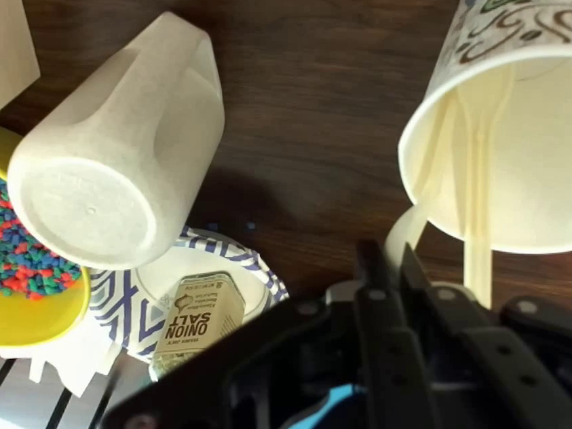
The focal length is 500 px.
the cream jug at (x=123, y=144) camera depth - 202 mm.
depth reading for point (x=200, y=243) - 310 mm.
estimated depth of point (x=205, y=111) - 267 mm.
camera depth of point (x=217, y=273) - 378 mm.
